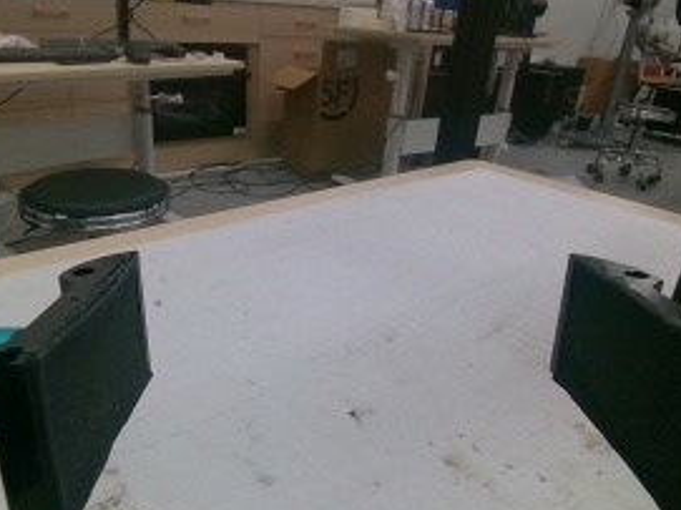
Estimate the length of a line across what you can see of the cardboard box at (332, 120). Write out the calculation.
Actual span ≈ 60.3 cm
Edge pixels: (332, 41), (332, 172)
Span in pixels = 172 − 41 = 131 px
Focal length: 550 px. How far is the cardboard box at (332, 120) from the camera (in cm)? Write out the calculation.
Distance = focal length × actual span ÷ span in pixels = 550 × 60.3 ÷ 131 = 253.2 cm
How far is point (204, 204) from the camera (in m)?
2.292
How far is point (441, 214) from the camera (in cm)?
54.6
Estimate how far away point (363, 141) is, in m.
2.748
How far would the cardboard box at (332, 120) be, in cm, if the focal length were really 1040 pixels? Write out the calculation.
Distance = focal length × actual span ÷ span in pixels = 1040 × 60.3 ÷ 131 = 478.7 cm
